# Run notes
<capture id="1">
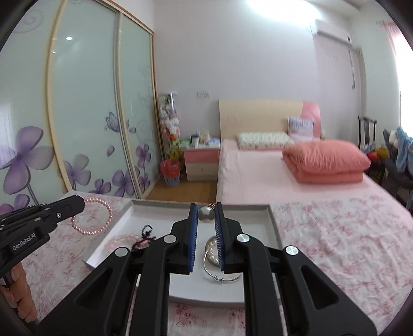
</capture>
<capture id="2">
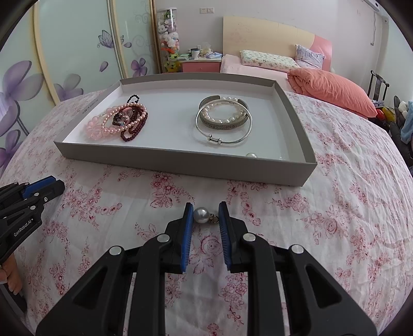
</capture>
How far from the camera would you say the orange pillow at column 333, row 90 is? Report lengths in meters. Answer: 0.70 meters
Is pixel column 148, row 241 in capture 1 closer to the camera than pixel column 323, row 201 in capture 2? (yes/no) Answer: no
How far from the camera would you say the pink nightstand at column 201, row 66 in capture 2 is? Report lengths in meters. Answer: 1.57 meters
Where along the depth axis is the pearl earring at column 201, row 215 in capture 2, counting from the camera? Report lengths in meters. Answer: 0.12 meters
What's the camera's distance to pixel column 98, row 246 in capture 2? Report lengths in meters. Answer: 0.11 meters
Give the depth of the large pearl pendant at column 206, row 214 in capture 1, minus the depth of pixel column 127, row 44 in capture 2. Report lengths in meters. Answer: -0.98 meters
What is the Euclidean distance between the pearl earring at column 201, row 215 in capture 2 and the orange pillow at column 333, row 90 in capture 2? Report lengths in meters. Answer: 1.16 meters
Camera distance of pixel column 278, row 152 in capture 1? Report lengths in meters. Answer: 1.60 meters
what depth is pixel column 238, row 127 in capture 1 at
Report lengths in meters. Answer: 2.06 meters
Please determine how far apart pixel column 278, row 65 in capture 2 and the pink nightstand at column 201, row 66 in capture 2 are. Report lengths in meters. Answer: 0.86 meters
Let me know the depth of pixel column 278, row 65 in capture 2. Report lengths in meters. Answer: 1.27 meters
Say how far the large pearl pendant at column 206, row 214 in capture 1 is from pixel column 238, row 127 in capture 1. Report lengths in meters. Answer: 2.07 meters
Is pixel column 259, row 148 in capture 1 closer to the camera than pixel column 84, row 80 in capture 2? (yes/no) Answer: no
